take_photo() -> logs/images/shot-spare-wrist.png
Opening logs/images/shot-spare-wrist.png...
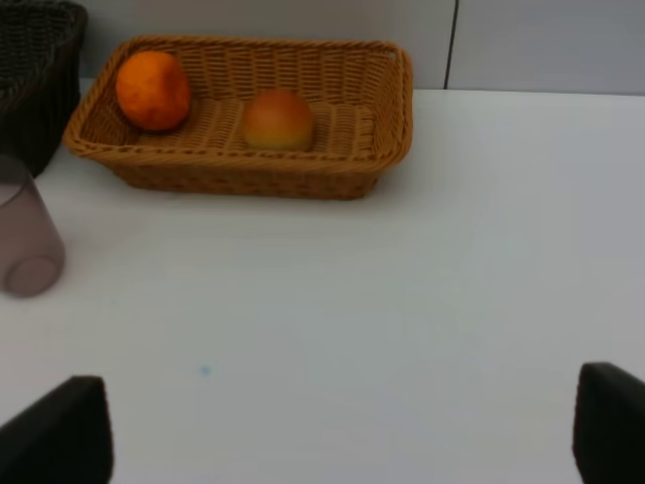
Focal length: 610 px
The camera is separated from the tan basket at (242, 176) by 51 centimetres.
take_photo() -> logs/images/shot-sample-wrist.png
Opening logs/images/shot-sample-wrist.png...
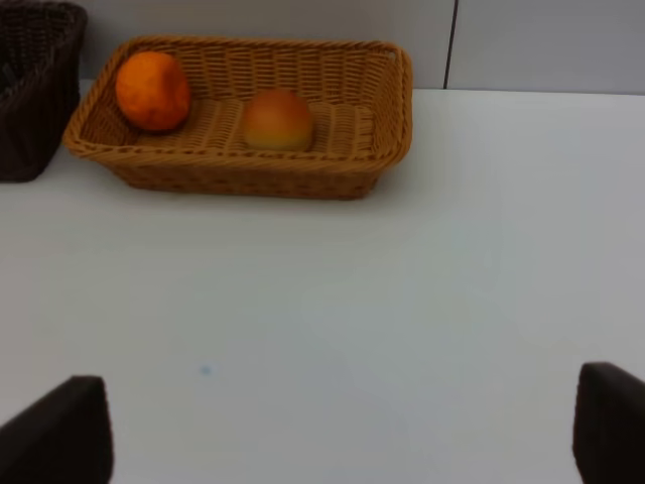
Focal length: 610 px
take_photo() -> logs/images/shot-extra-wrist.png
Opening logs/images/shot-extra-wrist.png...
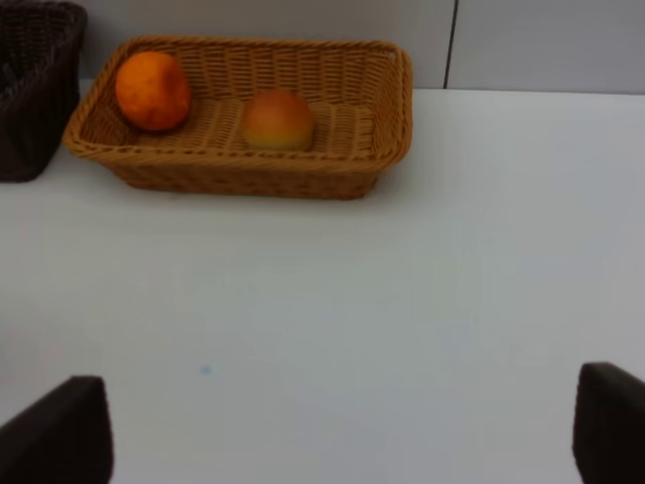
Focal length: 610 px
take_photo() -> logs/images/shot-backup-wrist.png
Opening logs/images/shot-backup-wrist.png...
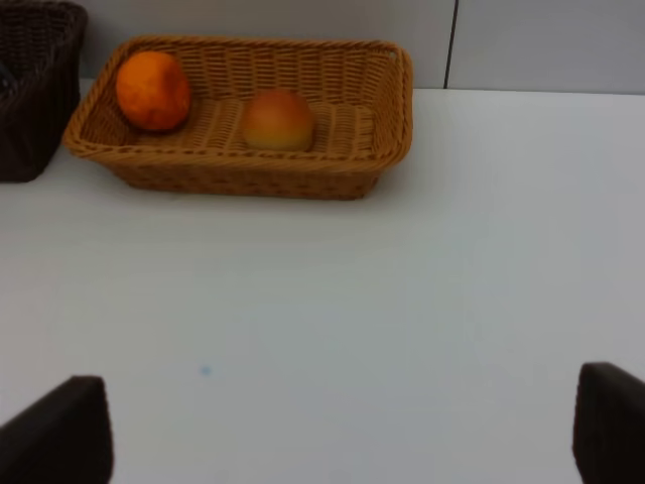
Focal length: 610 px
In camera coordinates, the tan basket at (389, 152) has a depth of 49 centimetres.
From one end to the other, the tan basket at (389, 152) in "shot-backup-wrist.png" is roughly 29 centimetres.
